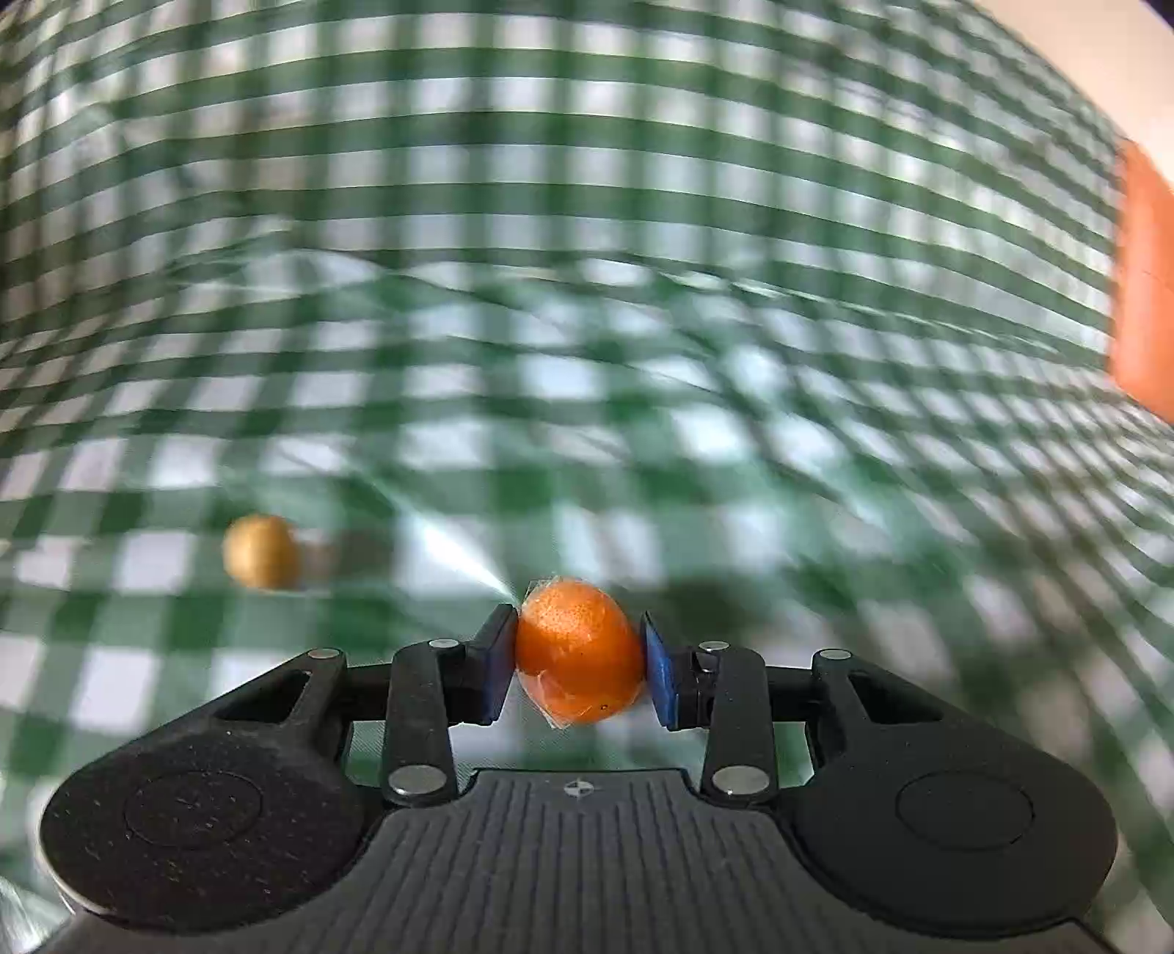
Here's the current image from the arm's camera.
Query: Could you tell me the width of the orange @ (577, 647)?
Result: 1.1 in.
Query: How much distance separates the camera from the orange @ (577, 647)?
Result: 4.6 in.
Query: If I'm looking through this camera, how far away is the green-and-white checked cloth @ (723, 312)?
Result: 12.7 in.
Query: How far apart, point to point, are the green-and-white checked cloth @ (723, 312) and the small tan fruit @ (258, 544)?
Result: 11.3 in.
